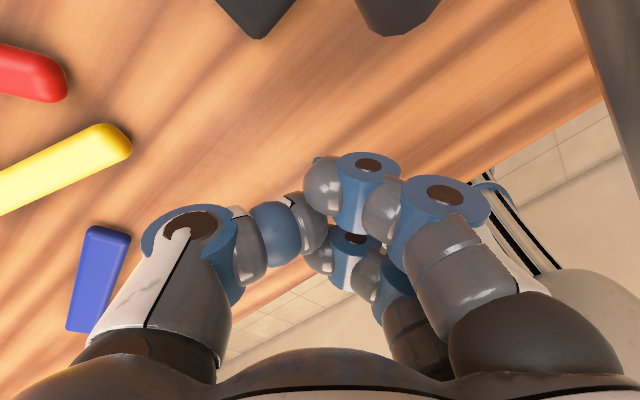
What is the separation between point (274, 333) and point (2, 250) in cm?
210.8

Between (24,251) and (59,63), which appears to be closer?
(59,63)

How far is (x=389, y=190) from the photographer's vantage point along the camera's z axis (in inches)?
3.00

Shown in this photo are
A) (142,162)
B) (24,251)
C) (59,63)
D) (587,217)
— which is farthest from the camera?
(587,217)

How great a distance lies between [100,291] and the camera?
0.272 m

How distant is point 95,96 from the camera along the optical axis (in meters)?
0.165

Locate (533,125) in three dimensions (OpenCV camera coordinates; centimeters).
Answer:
(17.2, -6.0, 21.1)

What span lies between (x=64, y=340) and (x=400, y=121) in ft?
1.655

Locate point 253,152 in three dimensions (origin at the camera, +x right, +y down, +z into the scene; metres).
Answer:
(-0.051, -0.037, 0.202)

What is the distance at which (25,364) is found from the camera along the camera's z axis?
39.0 cm

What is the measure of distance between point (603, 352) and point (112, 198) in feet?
0.913

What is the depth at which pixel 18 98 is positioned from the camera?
0.162 m

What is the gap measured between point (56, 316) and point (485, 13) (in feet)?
1.689

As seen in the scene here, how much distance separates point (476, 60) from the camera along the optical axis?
17.4 cm

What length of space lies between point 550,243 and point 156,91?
1605mm

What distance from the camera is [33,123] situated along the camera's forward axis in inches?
6.78

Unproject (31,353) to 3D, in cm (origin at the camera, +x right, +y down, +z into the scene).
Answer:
(-40.8, 21.7, 37.1)

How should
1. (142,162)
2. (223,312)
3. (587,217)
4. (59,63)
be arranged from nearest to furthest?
(223,312)
(59,63)
(142,162)
(587,217)

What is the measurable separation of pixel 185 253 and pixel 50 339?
1.527 ft

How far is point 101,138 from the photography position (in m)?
0.165

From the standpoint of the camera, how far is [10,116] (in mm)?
168

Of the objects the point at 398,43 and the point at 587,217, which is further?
the point at 587,217
